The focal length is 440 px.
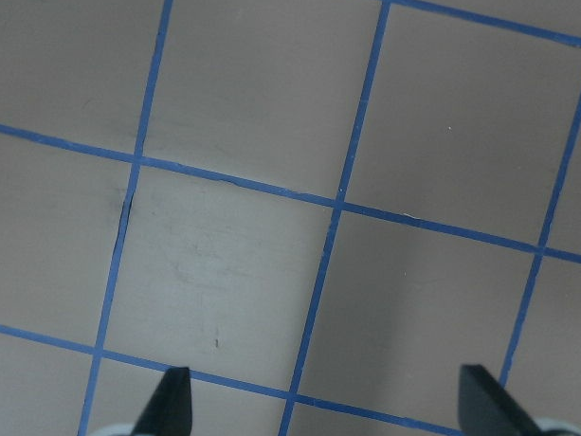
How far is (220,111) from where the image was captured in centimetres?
50.1

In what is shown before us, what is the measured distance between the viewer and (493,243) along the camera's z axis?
1.666 ft

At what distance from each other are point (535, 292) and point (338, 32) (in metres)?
0.376

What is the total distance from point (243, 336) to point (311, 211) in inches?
6.65

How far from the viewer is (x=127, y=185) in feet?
1.673

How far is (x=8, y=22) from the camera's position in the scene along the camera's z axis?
0.497 metres

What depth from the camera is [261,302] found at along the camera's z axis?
519mm

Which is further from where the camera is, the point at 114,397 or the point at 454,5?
the point at 114,397

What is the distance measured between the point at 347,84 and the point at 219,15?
16.4 centimetres

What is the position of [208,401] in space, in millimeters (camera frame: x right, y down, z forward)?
(-98, 222, 530)

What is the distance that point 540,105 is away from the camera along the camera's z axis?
0.494m

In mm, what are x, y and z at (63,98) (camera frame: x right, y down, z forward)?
(-262, -138, 503)

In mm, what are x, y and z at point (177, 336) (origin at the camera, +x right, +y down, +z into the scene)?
(-135, 142, 524)

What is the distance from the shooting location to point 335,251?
0.512m

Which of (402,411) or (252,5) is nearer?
(252,5)

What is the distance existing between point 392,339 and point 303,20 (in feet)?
1.254

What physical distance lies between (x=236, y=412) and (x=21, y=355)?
0.270m

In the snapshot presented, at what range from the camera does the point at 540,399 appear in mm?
522

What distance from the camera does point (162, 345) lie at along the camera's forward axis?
1.723 ft

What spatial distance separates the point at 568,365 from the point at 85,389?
1.898 feet
